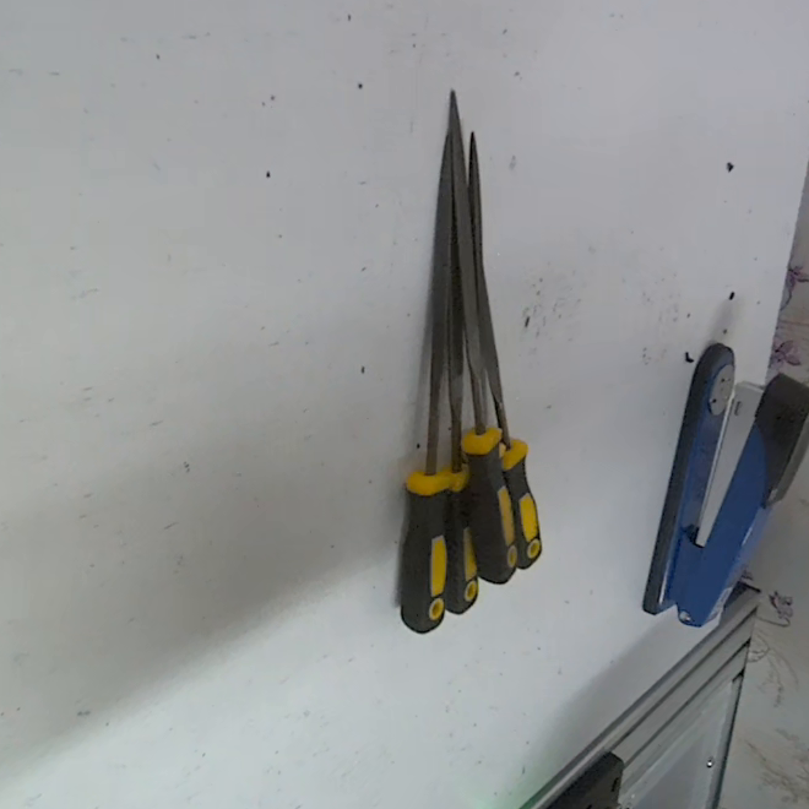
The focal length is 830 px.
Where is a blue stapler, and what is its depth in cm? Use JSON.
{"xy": [749, 425], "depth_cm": 46.8}
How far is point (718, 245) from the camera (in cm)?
44.9
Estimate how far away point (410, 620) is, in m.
0.329
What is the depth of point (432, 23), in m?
0.265
